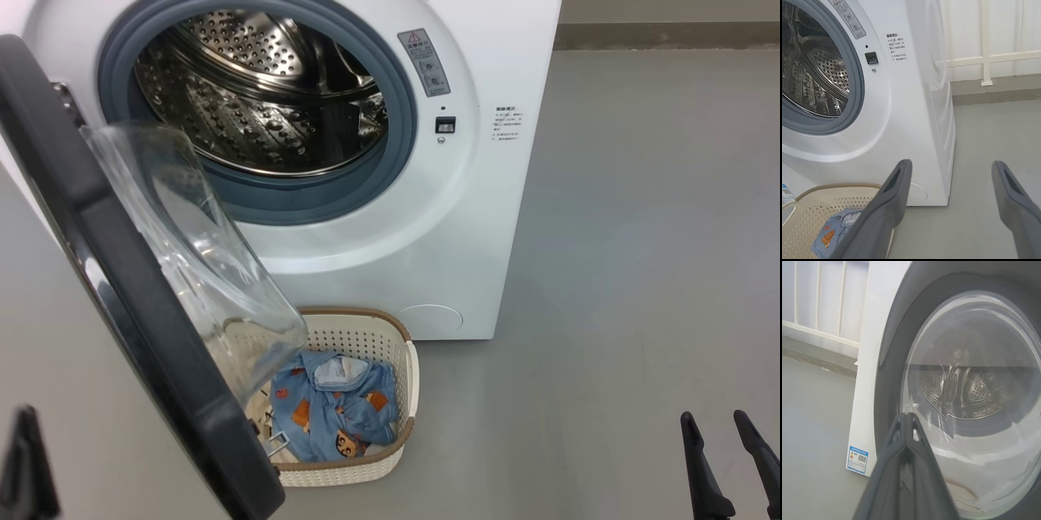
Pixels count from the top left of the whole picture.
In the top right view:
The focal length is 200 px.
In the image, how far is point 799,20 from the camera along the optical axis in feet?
2.041

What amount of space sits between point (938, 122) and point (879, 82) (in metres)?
0.174

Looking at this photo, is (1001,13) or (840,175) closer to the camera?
(840,175)

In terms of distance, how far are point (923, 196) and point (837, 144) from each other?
267mm

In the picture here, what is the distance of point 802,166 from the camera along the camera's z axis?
606mm

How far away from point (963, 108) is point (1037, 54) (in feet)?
1.573

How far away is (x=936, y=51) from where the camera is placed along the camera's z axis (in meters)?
0.524

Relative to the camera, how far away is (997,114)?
970mm

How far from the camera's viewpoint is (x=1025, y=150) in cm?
69.3

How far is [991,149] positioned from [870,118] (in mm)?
492

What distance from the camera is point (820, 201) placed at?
0.622 metres

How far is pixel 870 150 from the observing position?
0.511m

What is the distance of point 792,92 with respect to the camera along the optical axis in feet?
1.959

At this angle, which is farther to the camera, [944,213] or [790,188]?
[790,188]

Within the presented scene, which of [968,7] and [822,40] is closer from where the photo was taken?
[822,40]

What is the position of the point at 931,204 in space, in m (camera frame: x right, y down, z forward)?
(0.057, 0.214, 0.570)

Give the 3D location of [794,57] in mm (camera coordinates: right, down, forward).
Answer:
(-329, -206, 624)
